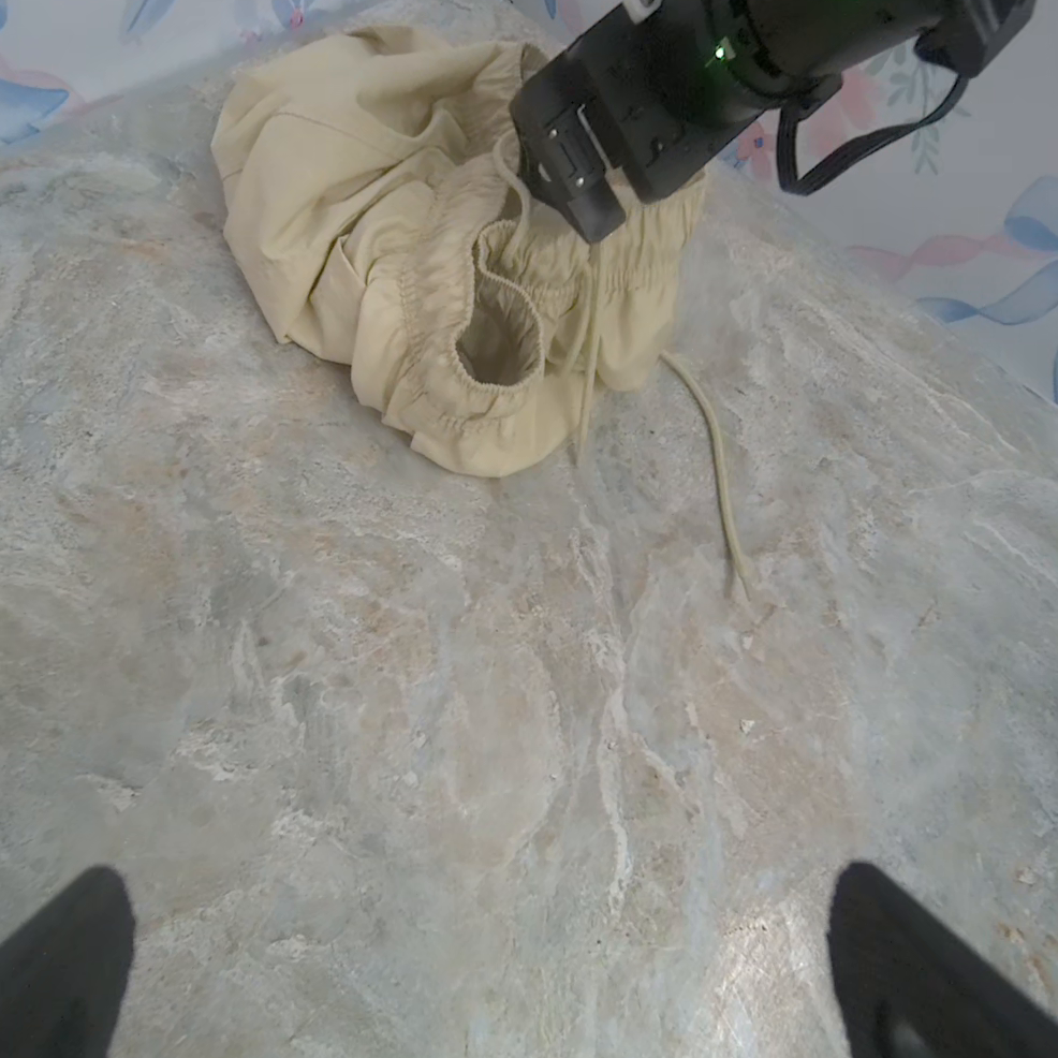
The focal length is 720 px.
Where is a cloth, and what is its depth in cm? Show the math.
Pixel: (408, 265)
Endpoints: (255, 70), (640, 384)
Size in the image = sqrt((640 - 255)**2 + (384 - 70)**2) = 497 px
Real size ~ 27.8 cm
Distance = focal length * real size / size in the image = 720 * 27.8 / 497 = 40.3 cm
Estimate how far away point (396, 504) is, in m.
0.382
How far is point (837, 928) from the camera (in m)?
0.092
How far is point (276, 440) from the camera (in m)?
0.385
